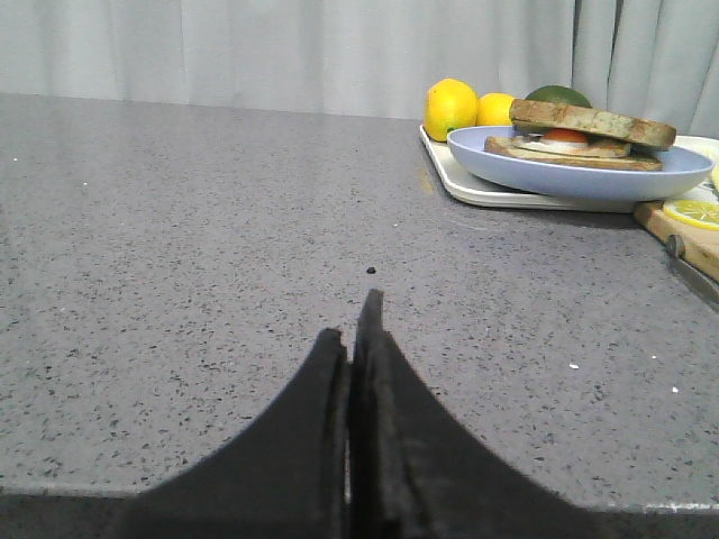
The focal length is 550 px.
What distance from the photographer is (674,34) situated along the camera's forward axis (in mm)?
735

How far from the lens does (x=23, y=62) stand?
724 mm

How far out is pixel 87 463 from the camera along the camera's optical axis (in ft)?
0.63

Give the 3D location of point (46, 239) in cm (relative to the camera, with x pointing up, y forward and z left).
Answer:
(0.3, 35.1, 19.8)

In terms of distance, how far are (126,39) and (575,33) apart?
583 mm

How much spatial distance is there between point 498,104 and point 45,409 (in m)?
0.54

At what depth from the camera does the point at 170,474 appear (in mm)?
190

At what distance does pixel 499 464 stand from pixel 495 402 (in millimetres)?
174

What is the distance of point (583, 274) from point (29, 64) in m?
0.73

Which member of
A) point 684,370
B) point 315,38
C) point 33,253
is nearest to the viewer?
point 684,370

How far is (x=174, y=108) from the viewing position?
0.73 metres

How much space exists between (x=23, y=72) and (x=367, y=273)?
64.5 centimetres

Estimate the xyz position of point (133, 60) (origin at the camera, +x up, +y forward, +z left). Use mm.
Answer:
(240, 723, 296)

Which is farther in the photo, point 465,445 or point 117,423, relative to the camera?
point 117,423

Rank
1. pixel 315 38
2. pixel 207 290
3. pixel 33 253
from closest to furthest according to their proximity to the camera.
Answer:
pixel 207 290
pixel 33 253
pixel 315 38

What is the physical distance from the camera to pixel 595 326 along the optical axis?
0.975 ft

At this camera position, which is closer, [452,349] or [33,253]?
[452,349]

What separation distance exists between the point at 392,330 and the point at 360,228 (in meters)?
0.13

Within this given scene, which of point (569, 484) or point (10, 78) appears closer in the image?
point (569, 484)

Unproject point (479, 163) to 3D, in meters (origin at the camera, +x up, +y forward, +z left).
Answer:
(0.066, 0.451, -0.097)

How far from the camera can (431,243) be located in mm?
382

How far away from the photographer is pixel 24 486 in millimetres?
183

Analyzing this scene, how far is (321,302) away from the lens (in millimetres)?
300
